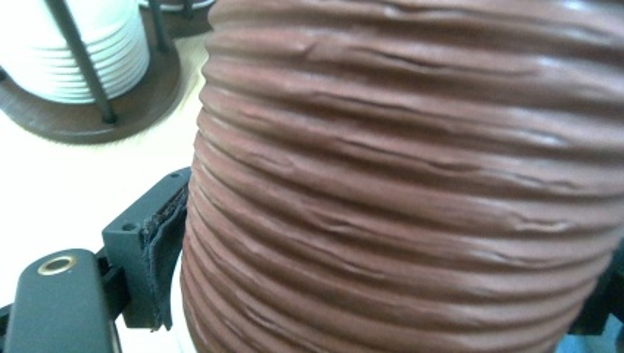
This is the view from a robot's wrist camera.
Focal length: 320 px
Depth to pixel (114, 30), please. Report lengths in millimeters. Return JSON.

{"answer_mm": 162}

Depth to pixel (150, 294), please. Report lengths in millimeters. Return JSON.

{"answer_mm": 73}

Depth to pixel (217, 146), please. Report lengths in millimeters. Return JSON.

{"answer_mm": 58}

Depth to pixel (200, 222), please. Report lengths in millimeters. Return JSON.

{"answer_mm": 63}

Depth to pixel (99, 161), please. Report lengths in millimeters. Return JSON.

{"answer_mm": 187}

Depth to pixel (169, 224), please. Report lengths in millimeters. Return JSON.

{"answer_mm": 79}

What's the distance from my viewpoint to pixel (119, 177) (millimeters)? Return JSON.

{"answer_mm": 186}

